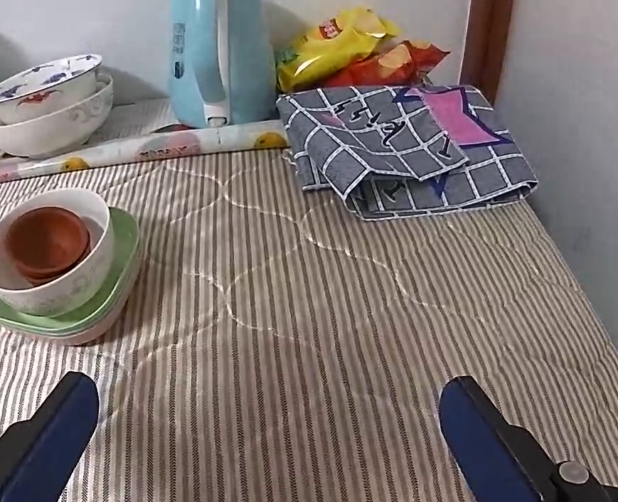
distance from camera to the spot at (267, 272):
38 cm
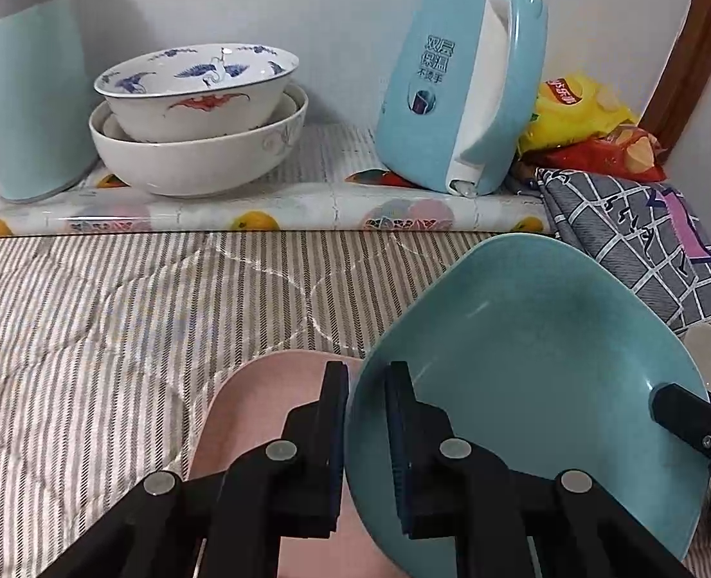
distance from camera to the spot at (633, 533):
5 cm
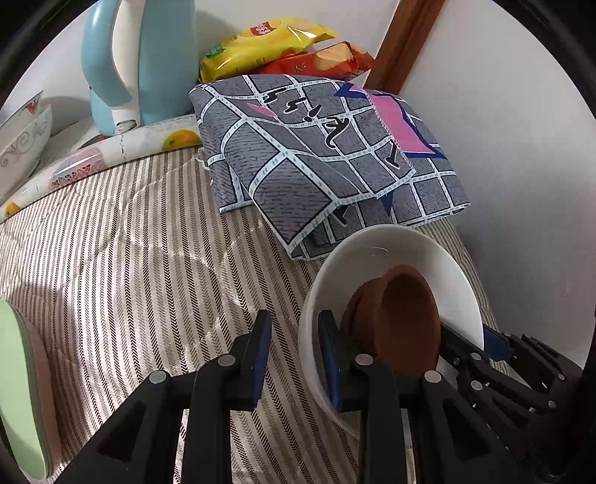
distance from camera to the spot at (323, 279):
10 cm
